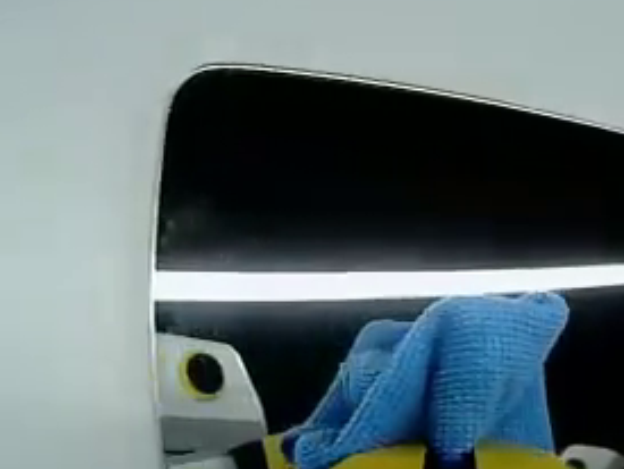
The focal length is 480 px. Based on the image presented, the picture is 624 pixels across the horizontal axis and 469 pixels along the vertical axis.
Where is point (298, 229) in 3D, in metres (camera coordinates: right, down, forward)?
(-0.004, -0.001, 0.142)

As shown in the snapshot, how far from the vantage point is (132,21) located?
0.154 metres

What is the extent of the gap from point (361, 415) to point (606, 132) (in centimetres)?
17.2

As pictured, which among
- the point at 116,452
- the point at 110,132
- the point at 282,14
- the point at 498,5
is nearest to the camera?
the point at 116,452

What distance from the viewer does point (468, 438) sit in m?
0.102

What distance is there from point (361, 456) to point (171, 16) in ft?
0.506

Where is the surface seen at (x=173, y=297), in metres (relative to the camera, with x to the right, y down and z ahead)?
(-0.039, 0.017, 0.128)

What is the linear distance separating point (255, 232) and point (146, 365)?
4.9 centimetres

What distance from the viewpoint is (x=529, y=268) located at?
15.6cm

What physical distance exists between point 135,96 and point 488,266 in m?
0.131

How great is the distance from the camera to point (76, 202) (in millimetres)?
133

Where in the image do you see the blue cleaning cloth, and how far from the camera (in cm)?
(443, 372), 11.1 cm

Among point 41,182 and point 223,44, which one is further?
point 223,44

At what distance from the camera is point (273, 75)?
0.157m

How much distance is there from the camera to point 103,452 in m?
0.117

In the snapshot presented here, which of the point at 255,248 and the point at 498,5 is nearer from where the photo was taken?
the point at 255,248

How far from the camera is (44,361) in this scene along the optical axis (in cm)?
11.9

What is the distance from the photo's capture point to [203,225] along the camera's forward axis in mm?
136

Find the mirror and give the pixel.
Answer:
(398, 198)
